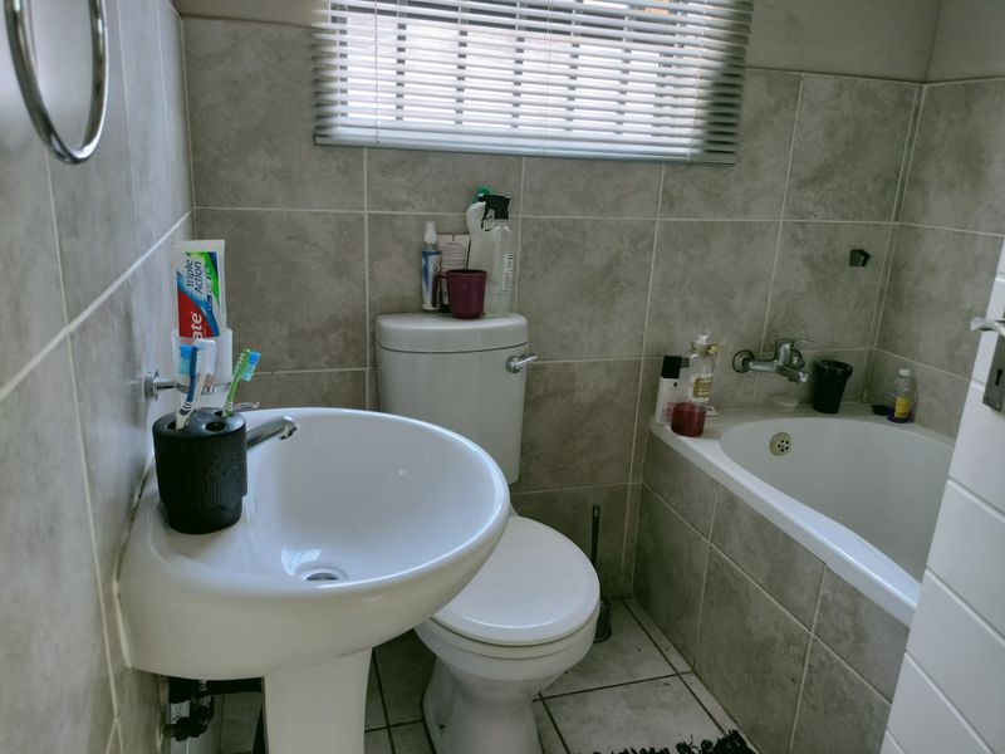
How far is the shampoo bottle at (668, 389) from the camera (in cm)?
198.2
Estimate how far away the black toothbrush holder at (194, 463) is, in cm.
84.1
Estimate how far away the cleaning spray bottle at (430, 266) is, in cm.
171.0
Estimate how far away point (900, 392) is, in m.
2.00
